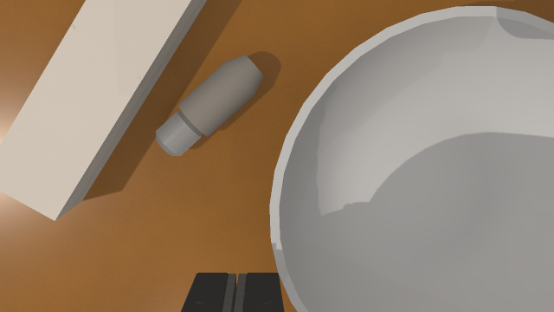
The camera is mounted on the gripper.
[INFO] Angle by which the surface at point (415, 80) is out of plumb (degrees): 52 degrees
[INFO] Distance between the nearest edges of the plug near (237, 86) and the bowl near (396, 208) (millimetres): 22 millimeters
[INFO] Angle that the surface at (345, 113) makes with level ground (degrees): 40 degrees
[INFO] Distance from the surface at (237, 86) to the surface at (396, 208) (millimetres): 79 millimeters
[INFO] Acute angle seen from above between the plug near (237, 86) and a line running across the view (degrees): 41 degrees
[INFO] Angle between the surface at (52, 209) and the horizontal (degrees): 0 degrees
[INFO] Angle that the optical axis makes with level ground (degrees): 79 degrees
